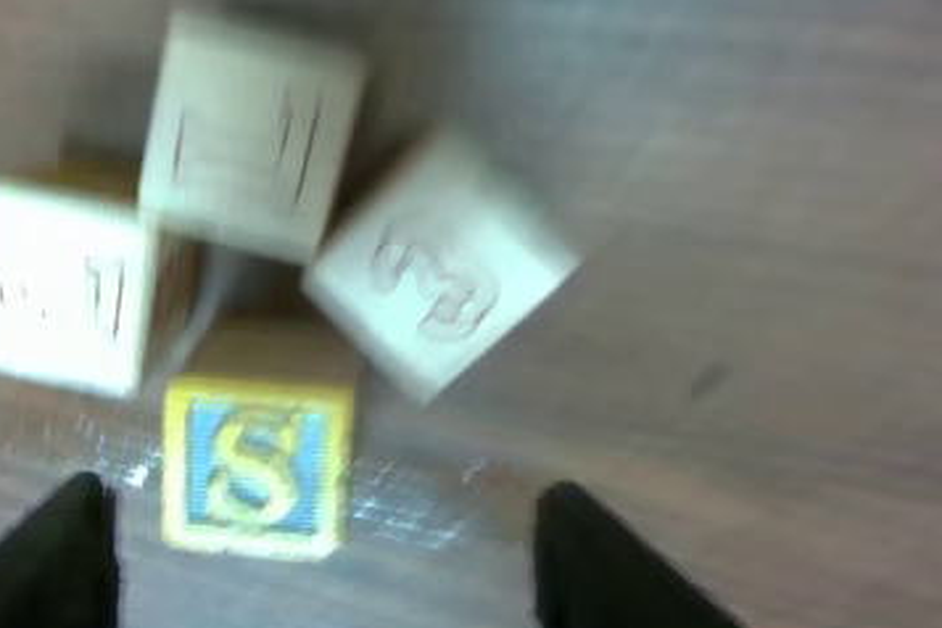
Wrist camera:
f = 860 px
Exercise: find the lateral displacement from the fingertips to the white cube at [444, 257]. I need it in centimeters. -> From here, 1.5 cm right.
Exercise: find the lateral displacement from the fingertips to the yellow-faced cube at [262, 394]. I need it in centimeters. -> From here, 1.3 cm left.
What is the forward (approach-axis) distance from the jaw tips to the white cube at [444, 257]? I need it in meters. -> It's 0.044 m.
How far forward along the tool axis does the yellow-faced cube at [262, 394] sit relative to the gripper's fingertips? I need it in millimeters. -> 40 mm forward.
